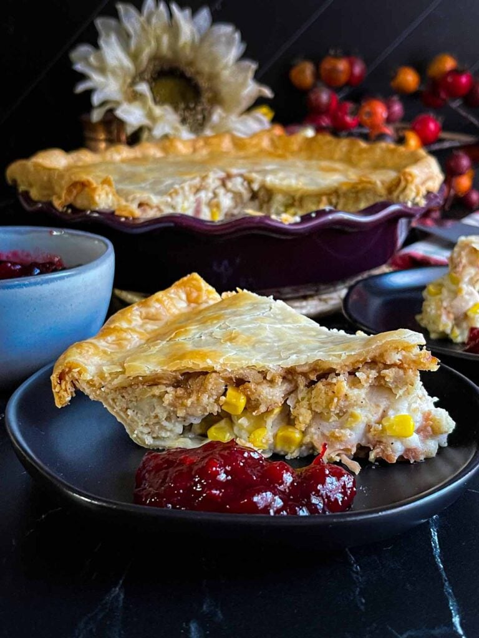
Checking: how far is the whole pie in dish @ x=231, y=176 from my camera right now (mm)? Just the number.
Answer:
785
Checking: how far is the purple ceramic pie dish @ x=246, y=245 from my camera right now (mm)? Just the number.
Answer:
638
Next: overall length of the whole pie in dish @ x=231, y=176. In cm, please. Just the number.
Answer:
27.9
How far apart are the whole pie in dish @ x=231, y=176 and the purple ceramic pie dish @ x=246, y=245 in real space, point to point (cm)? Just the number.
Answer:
15.7
